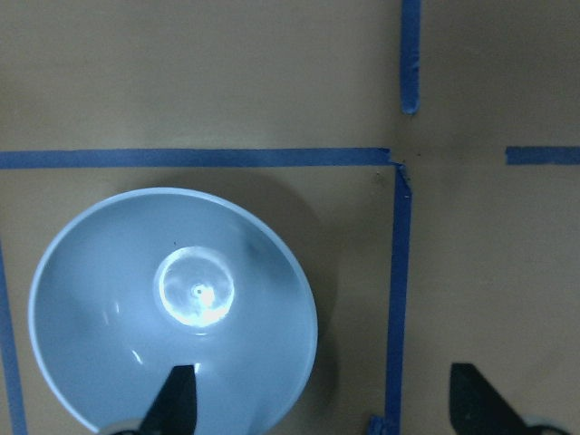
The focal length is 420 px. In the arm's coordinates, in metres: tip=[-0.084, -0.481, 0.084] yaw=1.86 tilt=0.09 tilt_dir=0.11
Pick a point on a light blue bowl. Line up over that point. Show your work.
Light blue bowl: pixel (161, 278)
Where the gripper would land: (316, 288)
Error right in the image ≈ -0.090 m
Error up in the image ≈ 0.007 m
Image right, in the arm's axes = (cos(yaw), sin(yaw)) = (cos(1.86), sin(1.86)) = (-0.285, 0.958)
Image up, in the arm's axes = (-sin(yaw), cos(yaw)) = (-0.958, -0.285)
Move = error right * image right + error up * image up = -0.090 * (-0.285, 0.958) + 0.007 * (-0.958, -0.285) = (0.019, -0.088) m
Target = tip + move = (-0.084, -0.481) + (0.019, -0.088) = (-0.065, -0.569) m
Distance to move = sqrt(0.019^2 + (-0.088)^2) = 0.090 m
Lined up to begin with (within 0.02 m)? 0.090 >= 0.02, so no
